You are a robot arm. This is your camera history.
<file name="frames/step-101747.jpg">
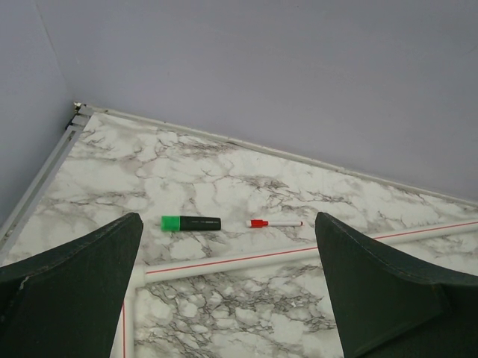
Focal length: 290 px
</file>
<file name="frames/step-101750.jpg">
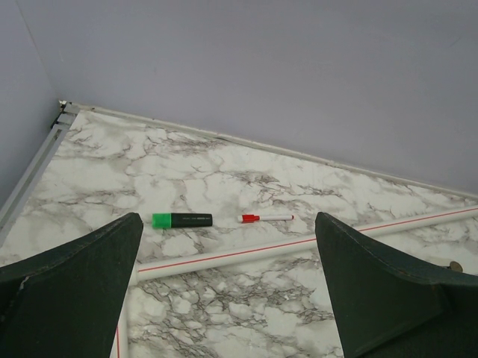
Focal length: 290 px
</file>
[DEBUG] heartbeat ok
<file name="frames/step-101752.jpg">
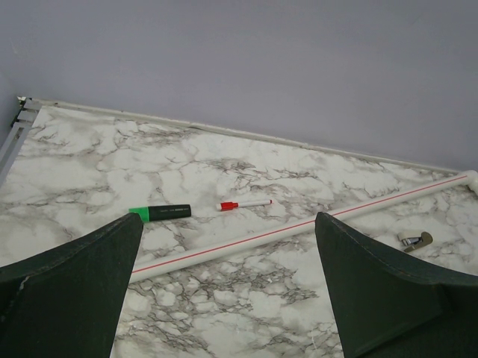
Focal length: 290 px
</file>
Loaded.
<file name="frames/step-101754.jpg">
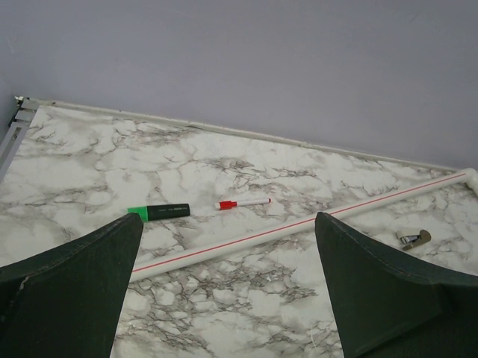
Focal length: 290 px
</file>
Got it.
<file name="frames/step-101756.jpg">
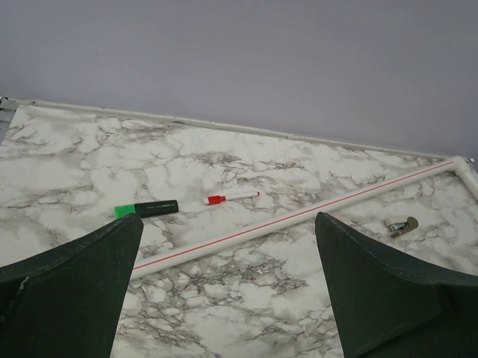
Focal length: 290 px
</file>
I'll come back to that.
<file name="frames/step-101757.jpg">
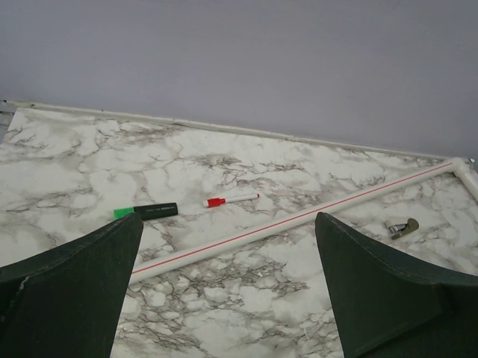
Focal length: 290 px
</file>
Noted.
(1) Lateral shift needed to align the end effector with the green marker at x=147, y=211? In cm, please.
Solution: left: 15.4
